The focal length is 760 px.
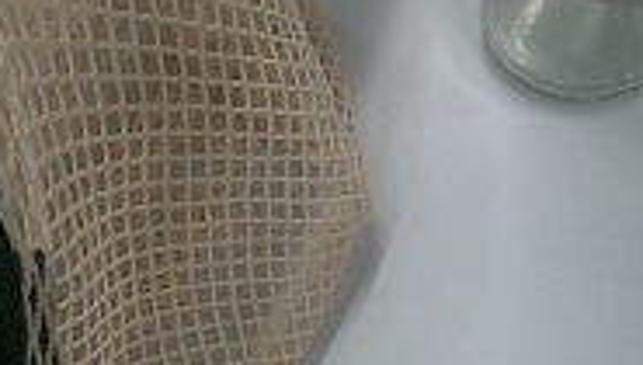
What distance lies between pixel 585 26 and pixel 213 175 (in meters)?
0.117

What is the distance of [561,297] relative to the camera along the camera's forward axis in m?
0.225

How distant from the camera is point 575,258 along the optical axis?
22.9cm

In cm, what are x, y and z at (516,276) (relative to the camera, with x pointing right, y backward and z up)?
(5.9, -22.8, -2.9)

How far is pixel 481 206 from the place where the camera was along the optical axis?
0.782ft

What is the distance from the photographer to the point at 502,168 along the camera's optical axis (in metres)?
0.243

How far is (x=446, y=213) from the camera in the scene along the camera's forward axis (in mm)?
239

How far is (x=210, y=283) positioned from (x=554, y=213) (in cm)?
10.8

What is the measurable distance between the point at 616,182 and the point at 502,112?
4.3 centimetres

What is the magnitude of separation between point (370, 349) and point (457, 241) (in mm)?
43

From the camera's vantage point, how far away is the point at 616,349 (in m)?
0.217

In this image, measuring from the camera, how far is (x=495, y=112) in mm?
252

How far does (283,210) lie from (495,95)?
0.083m

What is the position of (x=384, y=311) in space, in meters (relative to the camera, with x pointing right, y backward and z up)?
(0.019, -0.227, -0.039)

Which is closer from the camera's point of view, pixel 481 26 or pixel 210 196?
pixel 210 196

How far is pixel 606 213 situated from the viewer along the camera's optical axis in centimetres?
23.4

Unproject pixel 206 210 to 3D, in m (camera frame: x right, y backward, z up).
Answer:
(-0.033, -0.219, -0.008)

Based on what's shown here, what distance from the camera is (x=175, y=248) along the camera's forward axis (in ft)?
0.703

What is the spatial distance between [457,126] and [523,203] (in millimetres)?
34
